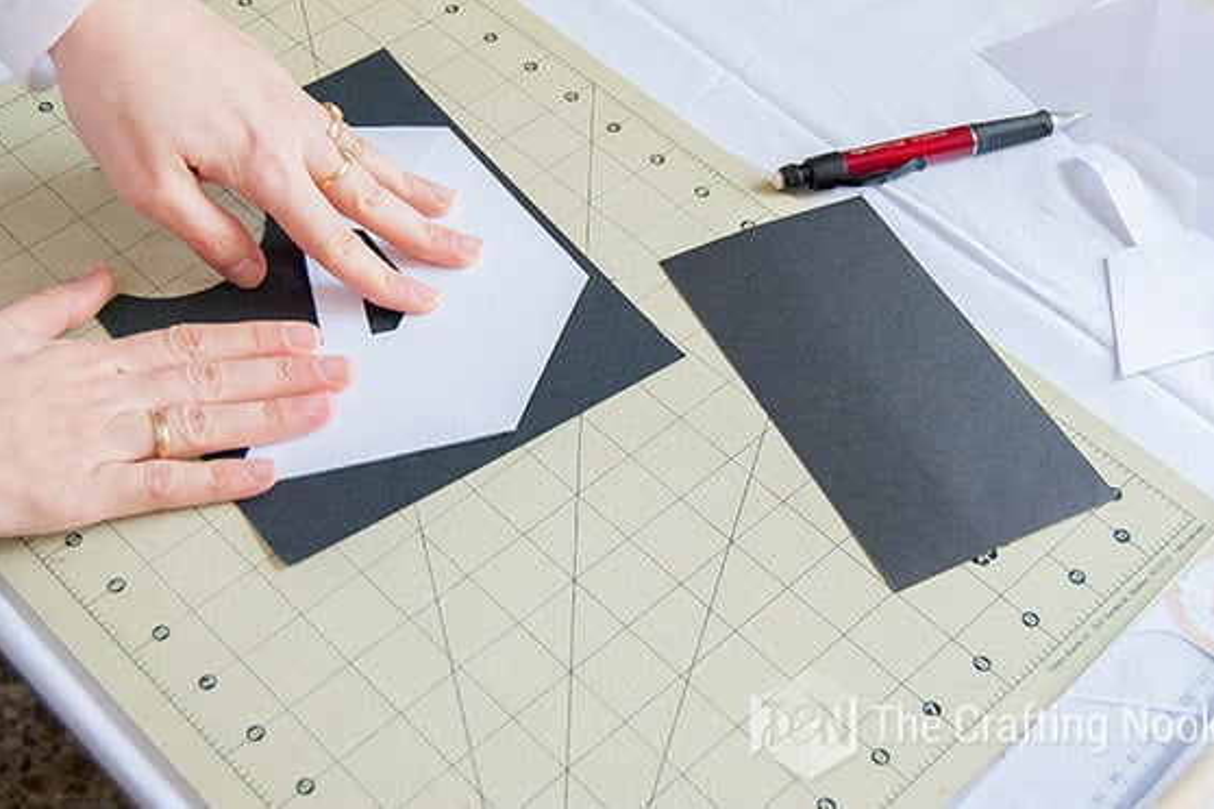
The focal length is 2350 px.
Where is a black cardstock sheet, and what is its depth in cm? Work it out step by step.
Pixel: (407, 479)
Edge pixels: (116, 335), (660, 335)
Size in the image = 660 - 116 = 544 px
Real size: about 22.0 cm
Depth = focal length * real size / size in the image = 2350 * 22.0 / 544 = 95.0 cm
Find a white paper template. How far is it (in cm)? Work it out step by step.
Pixel: (442, 344)
Edge pixels: (364, 462), (516, 201)
Size in the image = sqrt((516 - 364)^2 + (462 - 201)^2) = 302 px
Real size: about 12.3 cm
Depth = focal length * real size / size in the image = 2350 * 12.3 / 302 = 95.7 cm
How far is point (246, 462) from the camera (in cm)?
90.5
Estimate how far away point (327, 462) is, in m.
0.92
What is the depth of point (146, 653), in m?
0.86
